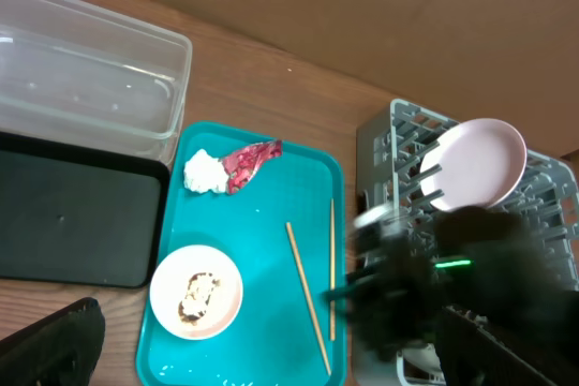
1. If you want to line up with the white bowl @ (195, 258), is it a left or a right move?
Left
